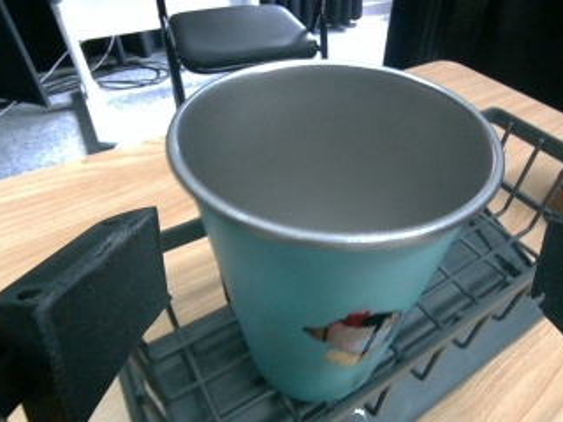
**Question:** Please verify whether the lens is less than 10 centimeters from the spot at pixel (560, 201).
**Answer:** No

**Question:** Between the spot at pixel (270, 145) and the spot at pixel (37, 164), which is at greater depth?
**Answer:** The spot at pixel (37, 164) is the farther one.

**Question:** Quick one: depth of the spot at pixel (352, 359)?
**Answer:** Maybe 11.8 centimeters.

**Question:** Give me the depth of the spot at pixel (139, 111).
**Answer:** Estimated at 155.5 centimeters.

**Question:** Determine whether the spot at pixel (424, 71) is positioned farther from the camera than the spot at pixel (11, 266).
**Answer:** Yes

